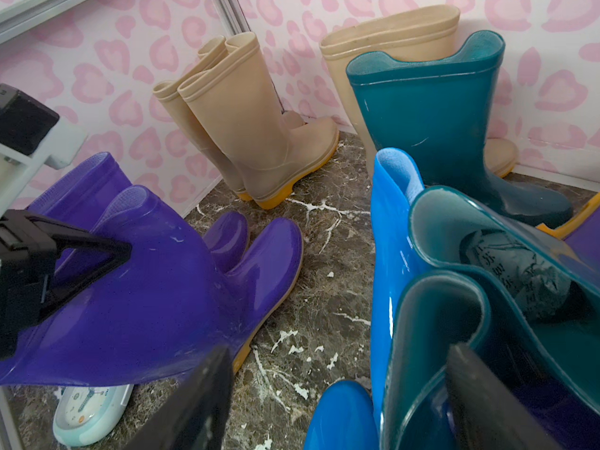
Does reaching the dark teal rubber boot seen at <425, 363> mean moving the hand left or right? Right.
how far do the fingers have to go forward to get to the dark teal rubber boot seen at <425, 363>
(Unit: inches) 1.2 in.
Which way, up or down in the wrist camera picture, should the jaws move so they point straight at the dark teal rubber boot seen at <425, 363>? Down.
